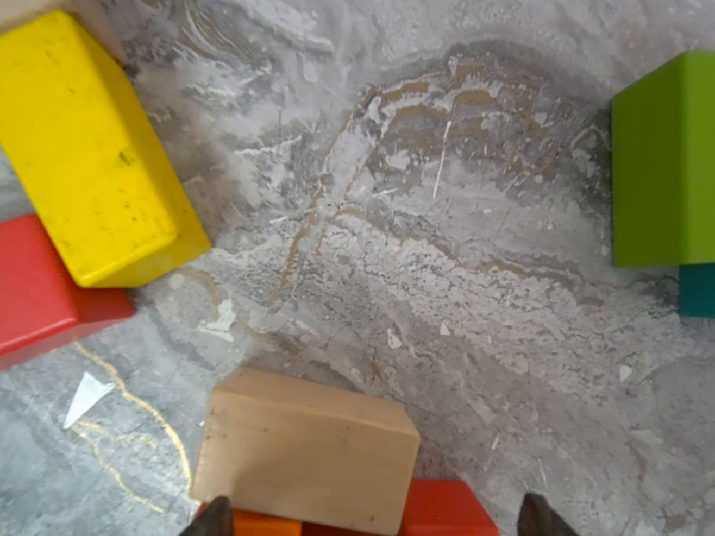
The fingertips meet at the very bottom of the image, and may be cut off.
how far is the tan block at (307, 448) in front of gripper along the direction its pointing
About 1.5 centimetres

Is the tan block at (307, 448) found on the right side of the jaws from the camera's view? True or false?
False

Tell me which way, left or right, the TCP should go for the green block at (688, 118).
Right

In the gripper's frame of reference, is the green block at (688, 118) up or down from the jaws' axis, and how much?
Up 8.7 centimetres

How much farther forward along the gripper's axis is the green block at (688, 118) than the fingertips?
About 6.2 centimetres

